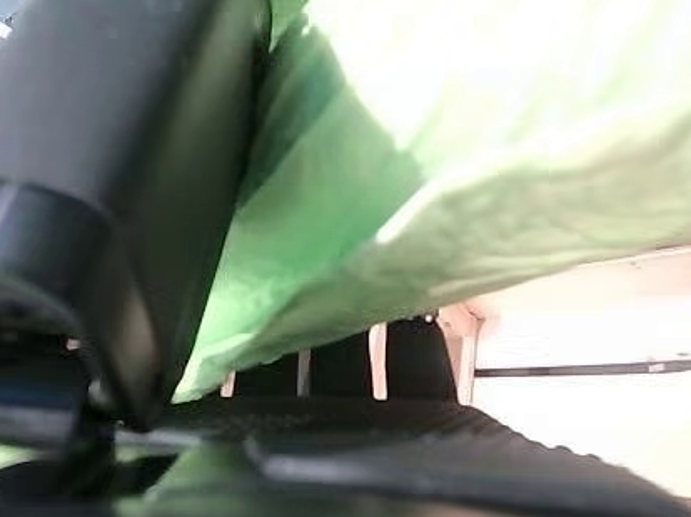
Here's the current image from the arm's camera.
1. Now find how far point (x=251, y=255) is from the leaves near (x=519, y=104).
About 0.055 m
2. Now find how far point (x=493, y=249) is from point (x=95, y=104).
About 0.068 m
3. Now find how far point (x=651, y=45) is from point (x=342, y=222).
About 0.054 m
